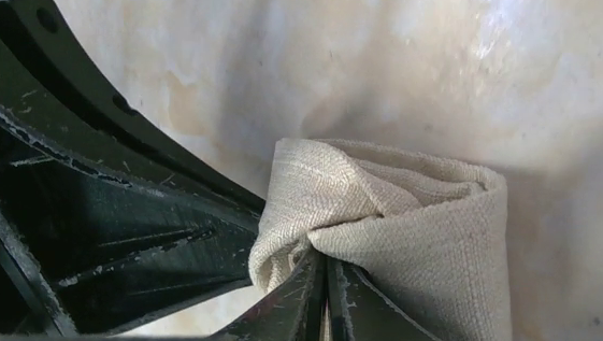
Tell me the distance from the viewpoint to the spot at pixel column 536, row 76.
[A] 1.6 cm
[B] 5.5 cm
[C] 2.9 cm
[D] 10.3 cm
[D]
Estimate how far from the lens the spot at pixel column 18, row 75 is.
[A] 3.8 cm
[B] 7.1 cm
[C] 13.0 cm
[C]
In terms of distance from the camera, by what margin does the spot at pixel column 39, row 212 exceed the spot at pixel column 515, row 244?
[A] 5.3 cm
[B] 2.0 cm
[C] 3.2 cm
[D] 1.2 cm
[C]
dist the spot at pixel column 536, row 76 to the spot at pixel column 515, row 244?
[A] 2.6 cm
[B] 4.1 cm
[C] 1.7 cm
[B]
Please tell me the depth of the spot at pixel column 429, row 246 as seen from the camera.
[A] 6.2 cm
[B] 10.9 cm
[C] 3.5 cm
[B]
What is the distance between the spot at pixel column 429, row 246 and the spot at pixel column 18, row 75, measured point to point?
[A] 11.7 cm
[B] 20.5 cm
[A]
